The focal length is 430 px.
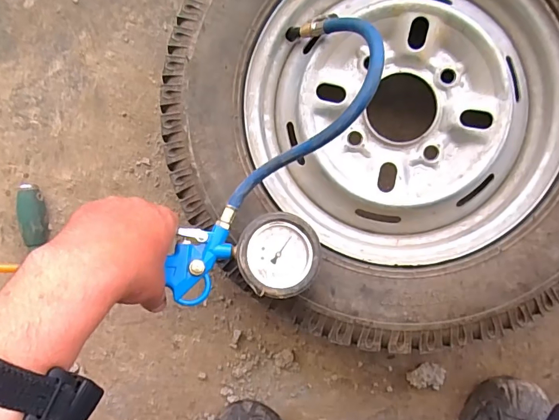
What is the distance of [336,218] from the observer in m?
0.486

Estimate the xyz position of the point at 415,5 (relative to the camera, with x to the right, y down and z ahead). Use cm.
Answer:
(13.6, -20.4, 42.9)

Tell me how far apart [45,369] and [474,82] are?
45.2cm

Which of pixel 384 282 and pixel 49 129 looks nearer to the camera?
pixel 384 282

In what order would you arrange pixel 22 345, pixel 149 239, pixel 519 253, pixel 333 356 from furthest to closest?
pixel 333 356 > pixel 519 253 > pixel 149 239 > pixel 22 345

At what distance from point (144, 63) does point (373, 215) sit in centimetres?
36.7

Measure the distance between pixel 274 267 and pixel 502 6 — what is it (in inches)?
14.00

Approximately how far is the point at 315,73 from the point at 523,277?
0.963ft

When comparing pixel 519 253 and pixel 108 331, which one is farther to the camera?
pixel 108 331

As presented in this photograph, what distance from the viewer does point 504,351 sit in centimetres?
56.1

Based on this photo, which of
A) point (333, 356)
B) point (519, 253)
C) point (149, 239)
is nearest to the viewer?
point (149, 239)

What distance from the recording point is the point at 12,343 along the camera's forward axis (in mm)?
256

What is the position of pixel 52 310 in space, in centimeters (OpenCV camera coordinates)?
(-14.3, 6.4, 27.1)

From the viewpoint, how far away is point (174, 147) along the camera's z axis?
1.553ft

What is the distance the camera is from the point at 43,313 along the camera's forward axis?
269mm

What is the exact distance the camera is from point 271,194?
0.464 meters

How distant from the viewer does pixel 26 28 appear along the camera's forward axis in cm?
59.0

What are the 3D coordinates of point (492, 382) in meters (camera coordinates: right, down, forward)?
(0.269, 0.217, 0.543)

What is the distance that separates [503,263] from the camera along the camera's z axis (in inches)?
16.93

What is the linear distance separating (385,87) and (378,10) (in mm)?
114

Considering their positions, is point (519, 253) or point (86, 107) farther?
point (86, 107)

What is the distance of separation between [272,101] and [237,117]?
0.174 feet

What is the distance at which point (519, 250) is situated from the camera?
0.429 metres
